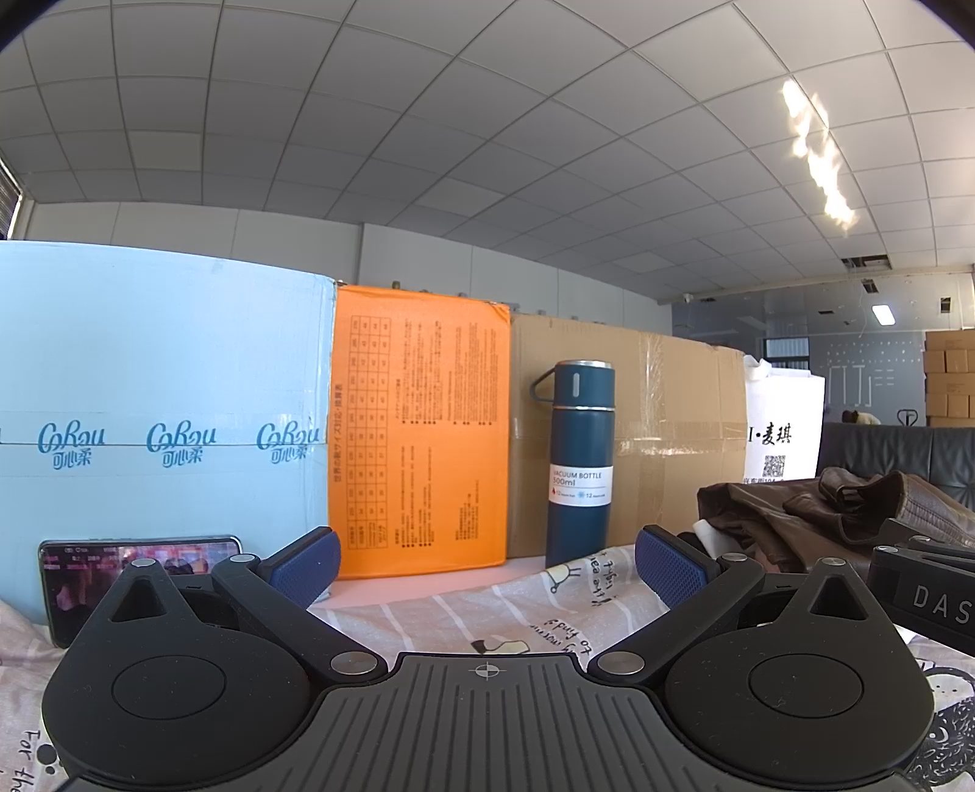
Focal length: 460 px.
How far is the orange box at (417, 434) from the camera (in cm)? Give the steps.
Physical span ≈ 27.9 cm
Endpoints: (415, 573), (421, 293)
Span in the image = √((421 − 415)² + (573 − 293)²) = 280 px
Distance = focal length × physical span / span in the image = 460 × 27.9 / 280 = 45.8 cm
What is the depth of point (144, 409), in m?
0.244
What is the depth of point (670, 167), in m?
2.563
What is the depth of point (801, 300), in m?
4.495
